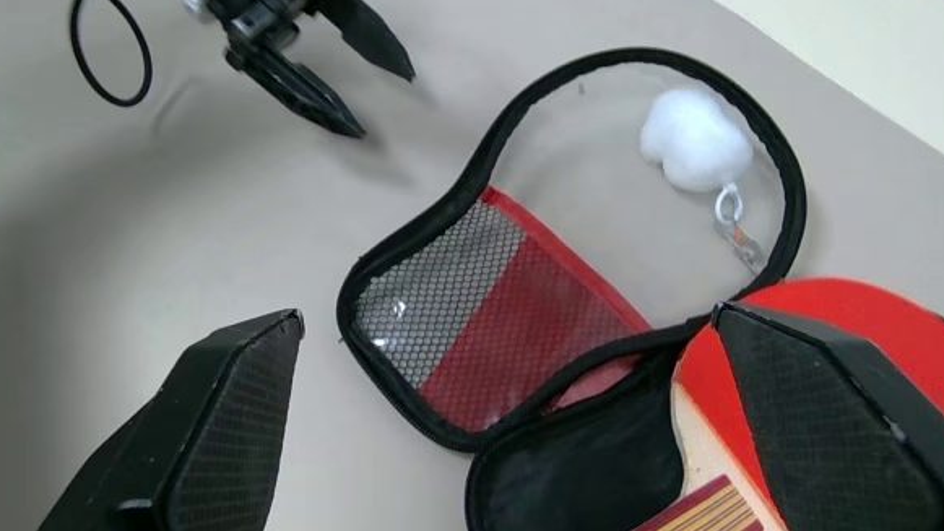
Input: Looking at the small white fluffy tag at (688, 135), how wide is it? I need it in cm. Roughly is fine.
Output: 6 cm
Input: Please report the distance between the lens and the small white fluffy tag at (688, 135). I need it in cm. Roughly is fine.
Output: 36 cm
